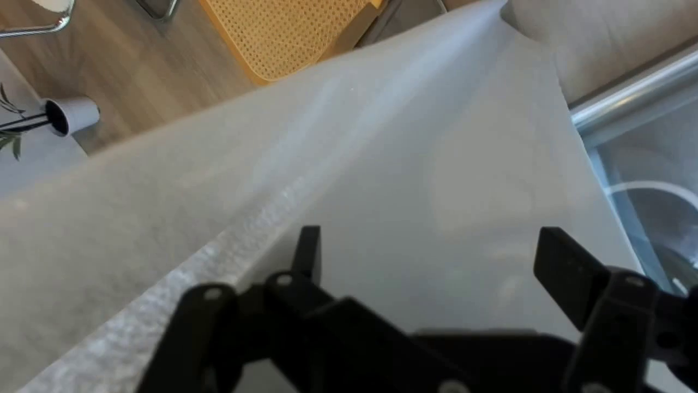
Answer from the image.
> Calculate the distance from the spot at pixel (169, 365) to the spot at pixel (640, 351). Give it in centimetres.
9.7 centimetres.
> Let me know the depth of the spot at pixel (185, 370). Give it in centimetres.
8.2 centimetres.
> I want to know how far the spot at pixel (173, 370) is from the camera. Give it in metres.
0.082 metres.
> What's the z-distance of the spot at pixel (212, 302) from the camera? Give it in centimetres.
10.4 centimetres.
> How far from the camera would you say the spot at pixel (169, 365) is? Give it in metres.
0.084 metres.
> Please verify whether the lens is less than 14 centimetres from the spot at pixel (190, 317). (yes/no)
Yes.
